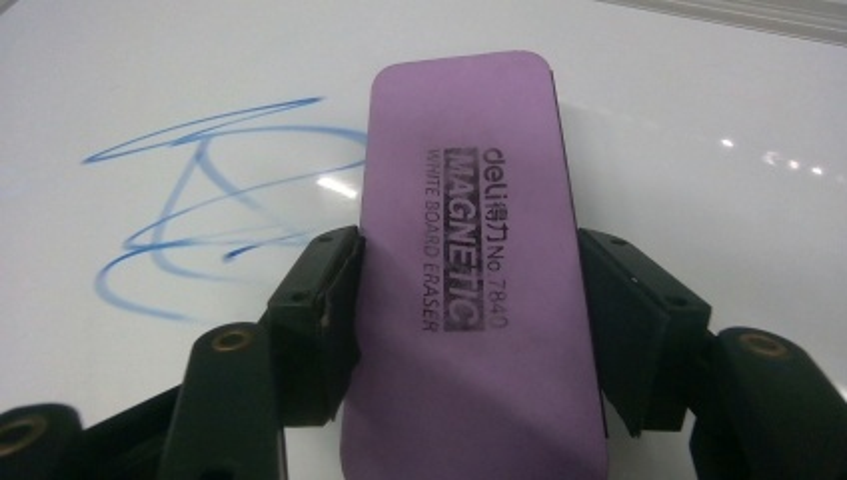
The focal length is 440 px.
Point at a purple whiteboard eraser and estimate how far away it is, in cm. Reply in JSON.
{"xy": [472, 407], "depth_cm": 7.6}
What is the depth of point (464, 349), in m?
0.080
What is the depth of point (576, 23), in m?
0.160
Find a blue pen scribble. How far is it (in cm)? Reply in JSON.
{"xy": [154, 245], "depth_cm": 14.6}
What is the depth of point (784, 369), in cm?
5.8
